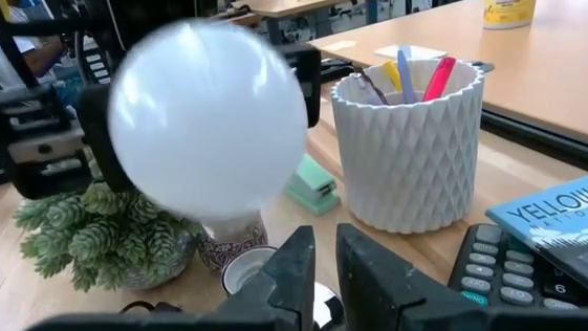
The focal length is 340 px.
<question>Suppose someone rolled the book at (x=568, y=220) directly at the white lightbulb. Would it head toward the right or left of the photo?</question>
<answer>left</answer>
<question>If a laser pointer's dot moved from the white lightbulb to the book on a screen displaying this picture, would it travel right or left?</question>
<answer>right</answer>
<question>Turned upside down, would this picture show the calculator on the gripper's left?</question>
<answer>yes</answer>
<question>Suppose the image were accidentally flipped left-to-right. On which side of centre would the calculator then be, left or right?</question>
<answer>left</answer>
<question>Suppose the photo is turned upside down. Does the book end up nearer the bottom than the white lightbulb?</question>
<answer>no</answer>
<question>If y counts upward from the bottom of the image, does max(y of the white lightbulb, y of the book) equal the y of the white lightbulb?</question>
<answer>yes</answer>
